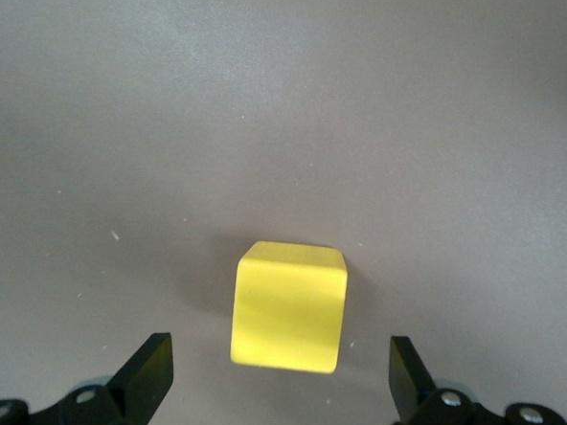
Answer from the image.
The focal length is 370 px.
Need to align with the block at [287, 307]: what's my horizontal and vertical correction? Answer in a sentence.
It needs 0.2 centimetres right and 1.8 centimetres up.

